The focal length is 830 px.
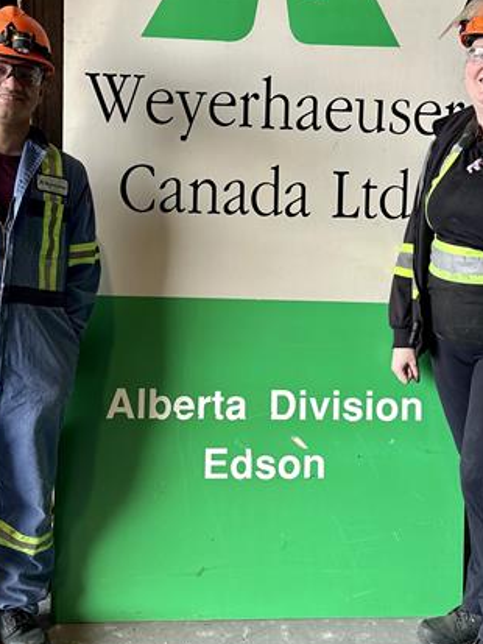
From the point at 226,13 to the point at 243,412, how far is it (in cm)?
125

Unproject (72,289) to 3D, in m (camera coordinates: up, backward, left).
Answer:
(0.10, -2.46, 0.49)

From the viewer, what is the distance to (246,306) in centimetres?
264

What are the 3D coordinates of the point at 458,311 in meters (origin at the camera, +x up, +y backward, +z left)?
(0.03, -2.31, -0.61)

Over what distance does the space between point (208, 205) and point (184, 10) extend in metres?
0.60

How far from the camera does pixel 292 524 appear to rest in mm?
2699

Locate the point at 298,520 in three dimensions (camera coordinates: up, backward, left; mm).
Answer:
(-629, -2699, -183)

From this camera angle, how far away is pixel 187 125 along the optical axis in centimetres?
256

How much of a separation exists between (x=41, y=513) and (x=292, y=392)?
32.8 inches

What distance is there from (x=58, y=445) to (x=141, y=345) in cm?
39

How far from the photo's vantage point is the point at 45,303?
7.73 ft

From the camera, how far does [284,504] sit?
8.84ft

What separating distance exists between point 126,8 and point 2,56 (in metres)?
0.50

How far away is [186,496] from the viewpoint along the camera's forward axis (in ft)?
8.80

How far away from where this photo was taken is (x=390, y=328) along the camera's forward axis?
2651mm

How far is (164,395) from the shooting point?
8.71 ft

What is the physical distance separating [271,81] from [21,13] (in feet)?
2.50

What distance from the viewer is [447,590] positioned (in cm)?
274
